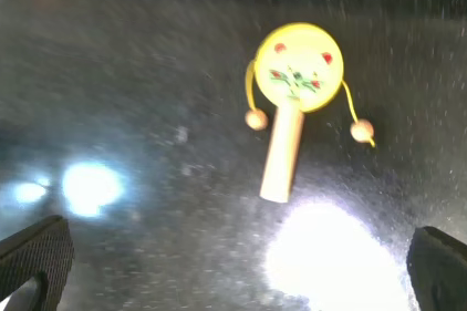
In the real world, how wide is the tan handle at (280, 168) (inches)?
0.6 inches

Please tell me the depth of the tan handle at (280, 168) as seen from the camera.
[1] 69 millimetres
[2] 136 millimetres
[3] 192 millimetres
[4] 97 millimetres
3

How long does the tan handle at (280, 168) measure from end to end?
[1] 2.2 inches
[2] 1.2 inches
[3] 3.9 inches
1

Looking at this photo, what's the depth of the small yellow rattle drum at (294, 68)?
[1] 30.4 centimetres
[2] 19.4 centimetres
2

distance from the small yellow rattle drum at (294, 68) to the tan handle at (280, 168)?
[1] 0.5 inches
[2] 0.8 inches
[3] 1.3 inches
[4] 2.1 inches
4

